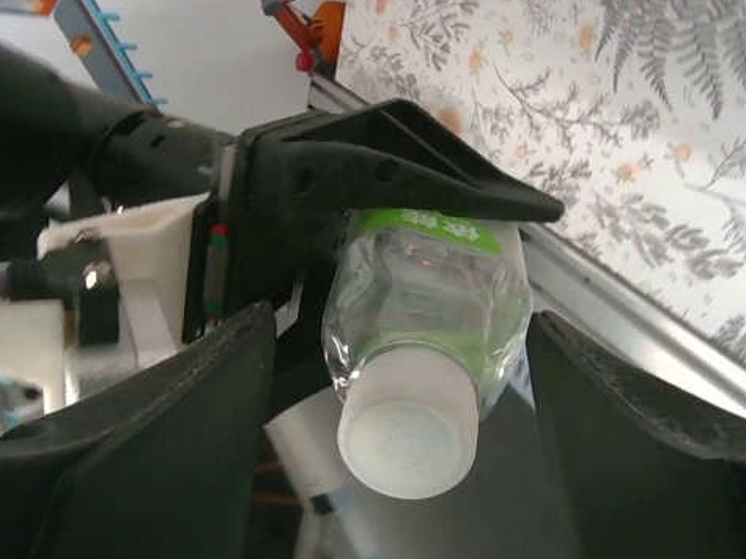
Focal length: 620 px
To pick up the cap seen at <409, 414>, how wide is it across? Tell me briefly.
For the cap seen at <409, 414>, the width is 0.034 meters.

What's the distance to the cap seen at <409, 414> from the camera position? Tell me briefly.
Looking through the camera, the cap seen at <409, 414> is about 0.149 meters away.

